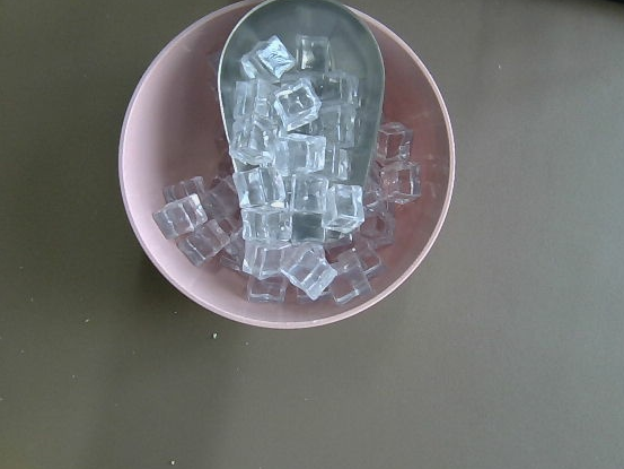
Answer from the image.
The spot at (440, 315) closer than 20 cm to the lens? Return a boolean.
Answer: false
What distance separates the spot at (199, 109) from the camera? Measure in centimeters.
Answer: about 36.8 cm
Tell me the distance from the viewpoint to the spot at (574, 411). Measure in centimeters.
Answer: about 39.3 cm
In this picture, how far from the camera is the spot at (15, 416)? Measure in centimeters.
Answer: about 39.0 cm
